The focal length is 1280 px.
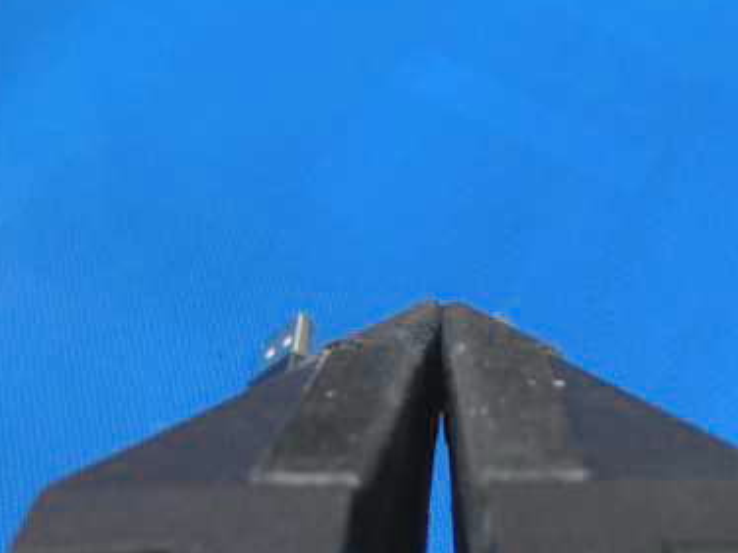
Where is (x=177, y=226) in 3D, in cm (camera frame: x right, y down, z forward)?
(-4.5, -1.2, 30.4)

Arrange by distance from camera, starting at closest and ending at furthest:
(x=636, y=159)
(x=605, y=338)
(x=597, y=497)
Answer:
(x=597, y=497), (x=605, y=338), (x=636, y=159)

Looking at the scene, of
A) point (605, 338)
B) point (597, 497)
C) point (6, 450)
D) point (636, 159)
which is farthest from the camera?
point (636, 159)

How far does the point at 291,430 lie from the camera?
9.8 centimetres

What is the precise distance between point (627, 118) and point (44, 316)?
0.17 meters

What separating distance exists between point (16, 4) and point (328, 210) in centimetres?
10.6

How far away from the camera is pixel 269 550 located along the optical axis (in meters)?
0.07

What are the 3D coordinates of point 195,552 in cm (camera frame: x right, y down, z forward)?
(-1.0, 1.6, 7.4)

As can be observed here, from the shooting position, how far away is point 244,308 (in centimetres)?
29.0

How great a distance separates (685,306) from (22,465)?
0.525ft

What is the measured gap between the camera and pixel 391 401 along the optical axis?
0.11 meters

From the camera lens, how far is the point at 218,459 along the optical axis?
3.49 inches

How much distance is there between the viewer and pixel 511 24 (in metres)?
0.38

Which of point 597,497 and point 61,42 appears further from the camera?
point 61,42

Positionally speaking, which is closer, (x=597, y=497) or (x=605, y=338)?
(x=597, y=497)

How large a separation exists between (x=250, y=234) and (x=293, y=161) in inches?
1.10

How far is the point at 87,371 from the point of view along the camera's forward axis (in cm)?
27.3

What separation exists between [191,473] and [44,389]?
0.630 feet

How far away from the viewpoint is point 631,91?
365 millimetres

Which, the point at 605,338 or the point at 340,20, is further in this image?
the point at 340,20

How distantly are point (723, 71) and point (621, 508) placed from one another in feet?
1.06

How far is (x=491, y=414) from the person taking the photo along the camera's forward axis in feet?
0.33

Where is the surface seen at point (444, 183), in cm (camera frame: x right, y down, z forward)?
(1.9, -2.4, 32.8)
